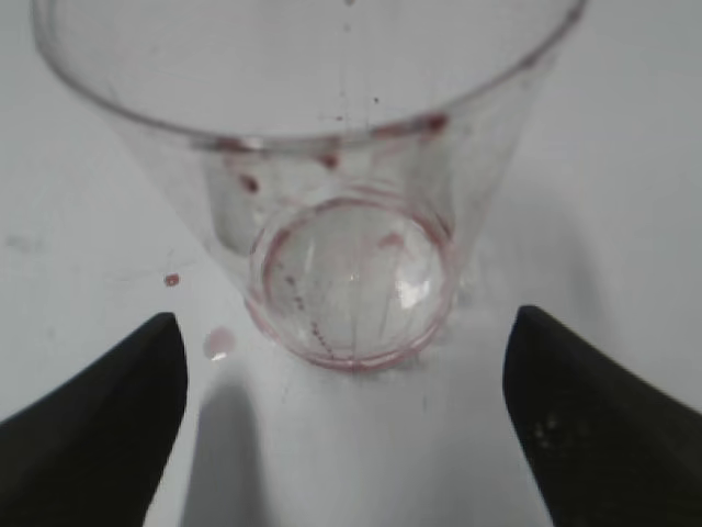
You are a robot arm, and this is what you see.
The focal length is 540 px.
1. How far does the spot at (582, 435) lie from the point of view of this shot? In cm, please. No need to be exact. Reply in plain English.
The spot at (582, 435) has a depth from the camera of 9 centimetres.
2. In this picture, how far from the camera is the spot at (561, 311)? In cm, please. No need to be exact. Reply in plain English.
Along the camera's viewing axis, the spot at (561, 311) is 13 centimetres out.
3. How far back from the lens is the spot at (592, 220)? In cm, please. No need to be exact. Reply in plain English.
As far as I can tell, the spot at (592, 220) is 15 centimetres from the camera.
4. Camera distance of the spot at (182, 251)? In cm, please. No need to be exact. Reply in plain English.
From the lens, the spot at (182, 251) is about 15 centimetres away.
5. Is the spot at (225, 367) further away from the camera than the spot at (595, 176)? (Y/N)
N
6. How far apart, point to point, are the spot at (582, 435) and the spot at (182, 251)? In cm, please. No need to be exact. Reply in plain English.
The actual distance between the spot at (582, 435) and the spot at (182, 251) is close to 11 centimetres.
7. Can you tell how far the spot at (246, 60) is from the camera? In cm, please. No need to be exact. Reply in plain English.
The distance from the camera to the spot at (246, 60) comes out to 19 centimetres.
